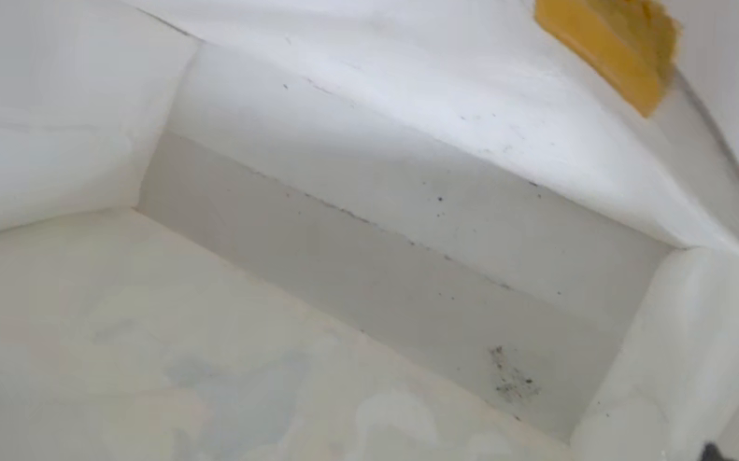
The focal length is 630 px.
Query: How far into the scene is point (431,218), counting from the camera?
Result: approximately 37.2 cm
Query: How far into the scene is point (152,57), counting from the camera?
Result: approximately 35.0 cm
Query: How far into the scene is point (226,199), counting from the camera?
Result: approximately 39.2 cm
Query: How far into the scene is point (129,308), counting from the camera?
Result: approximately 32.4 cm
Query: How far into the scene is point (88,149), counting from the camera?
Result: approximately 34.0 cm
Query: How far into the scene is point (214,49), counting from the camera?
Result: approximately 39.1 cm
